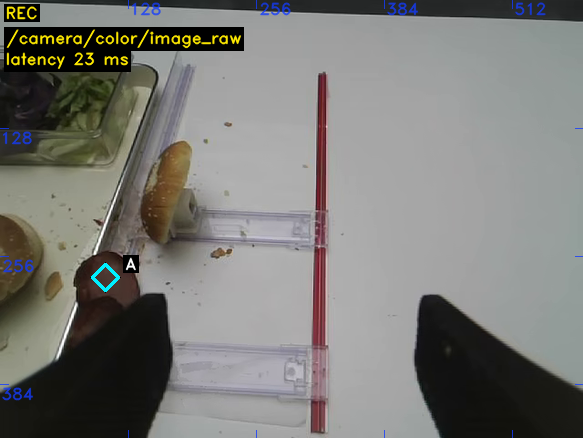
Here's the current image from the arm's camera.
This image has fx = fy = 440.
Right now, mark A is 0.258 m from the gripper tips.
